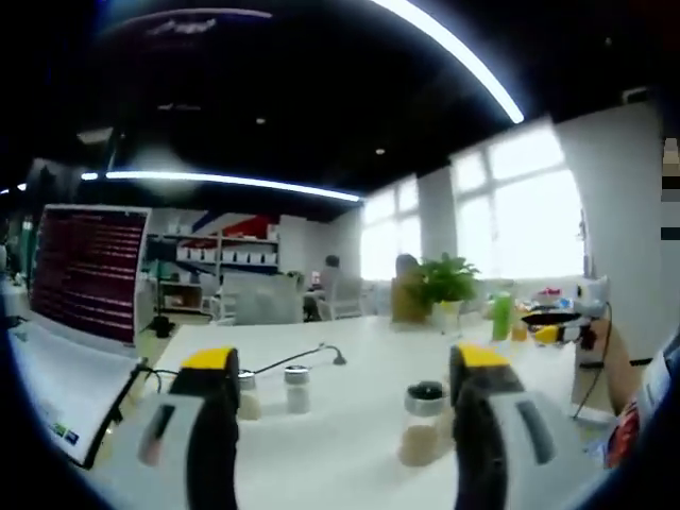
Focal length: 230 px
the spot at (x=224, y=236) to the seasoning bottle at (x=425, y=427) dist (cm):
519
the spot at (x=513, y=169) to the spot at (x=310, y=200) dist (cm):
436
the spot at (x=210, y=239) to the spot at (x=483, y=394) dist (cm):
534
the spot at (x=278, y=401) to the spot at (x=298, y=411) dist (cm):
6
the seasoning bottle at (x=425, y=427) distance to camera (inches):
7
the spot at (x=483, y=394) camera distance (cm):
6
